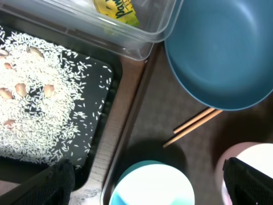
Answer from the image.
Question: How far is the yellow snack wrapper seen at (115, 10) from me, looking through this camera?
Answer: 24.2 cm

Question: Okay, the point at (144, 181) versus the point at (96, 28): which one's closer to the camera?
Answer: The point at (96, 28)

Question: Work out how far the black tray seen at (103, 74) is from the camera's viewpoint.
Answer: 27.6 cm

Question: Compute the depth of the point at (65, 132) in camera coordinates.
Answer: 27.1 cm

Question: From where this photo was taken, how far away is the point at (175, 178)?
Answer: 27.3 cm

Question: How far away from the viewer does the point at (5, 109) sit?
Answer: 25.6 cm

